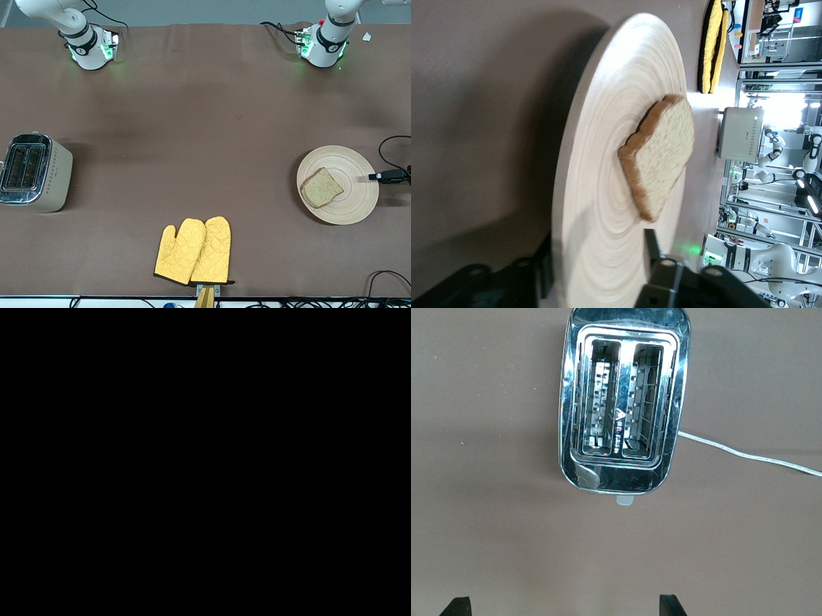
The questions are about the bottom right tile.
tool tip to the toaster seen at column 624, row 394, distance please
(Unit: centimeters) Approximately 29.4 cm
